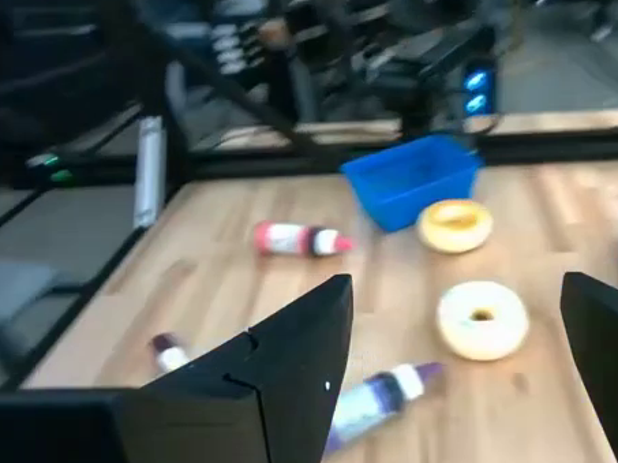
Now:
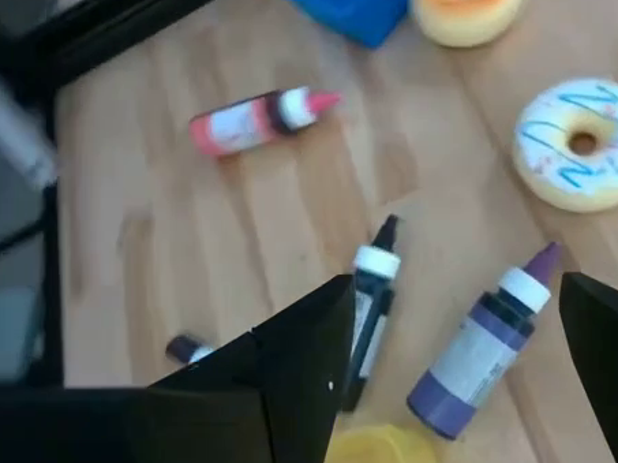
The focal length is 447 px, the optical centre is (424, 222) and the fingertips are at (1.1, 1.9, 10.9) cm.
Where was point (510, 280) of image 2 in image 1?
[401, 371]
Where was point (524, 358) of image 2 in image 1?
[386, 431]
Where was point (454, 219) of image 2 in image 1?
[388, 337]
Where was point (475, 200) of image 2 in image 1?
[405, 331]
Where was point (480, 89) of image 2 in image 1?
[437, 276]
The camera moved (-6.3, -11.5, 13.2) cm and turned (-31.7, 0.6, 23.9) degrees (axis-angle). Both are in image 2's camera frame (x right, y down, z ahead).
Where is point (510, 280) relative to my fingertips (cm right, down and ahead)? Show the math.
Match in image 1: (401, 371)
Lens distortion: small
With the camera's turn undone = (401, 371) rotated by (31.7, -0.6, -23.9) degrees = (406, 121)
Parallax in y = 121 − 280 = -159 px
Pixels from centre = 121 − 222 = -101 px
Depth = (focal length × move down − pixels from centre × move ahead) ÷ parallax = (447 × (-11.5) − (-101) × 13.2) ÷ (-159) = (-5140.5 − (-1333.2)) ÷ (-159) = -3807.3 ÷ (-159) = 23.9 cm
Right of the camera = (x − centre x) × depth ÷ focal length = (510 − 424) × 23.9 ÷ 447 = 4.6 cm
Down from the camera = (y − centre y) × depth ÷ focal length = (280 − 222) × 23.9 ÷ 447 = 3.1 cm
Offset = (right, down, depth) − fingertips = (4.6, 3.1, 23.9) − (1.1, 1.9, 10.9) = (3.5, 1.2, 13.0) cm
Would closing now pinch that exact spot? no
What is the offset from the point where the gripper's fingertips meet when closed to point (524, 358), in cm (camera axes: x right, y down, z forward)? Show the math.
Match in image 1: (386, 431)
Lens distortion: small
With the camera's turn undone = (386, 431) rotated by (31.7, -0.6, -23.9) degrees = (416, 175)
Parallax in y = 175 − 358 = -183 px
Pixels from centre = 175 − 222 = -47 px
Depth = (focal length × move down − pixels from centre × move ahead) ÷ parallax = (447 × (-11.5) − (-47) × 13.2) ÷ (-183) = (-5140.5 − (-620.4)) ÷ (-183) = -4520.1 ÷ (-183) = 24.7 cm
Right of the camera = (x − centre x) × depth ÷ focal length = (524 − 424) × 24.7 ÷ 447 = 5.5 cm
Down from the camera = (y − centre y) × depth ÷ focal length = (358 − 222) × 24.7 ÷ 447 = 7.5 cm
Offset = (right, down, depth) − fingertips = (5.5, 7.5, 24.7) − (1.1, 1.9, 10.9) = (4.4, 5.6, 13.8) cm
Would closing now pinch that exact spot? no
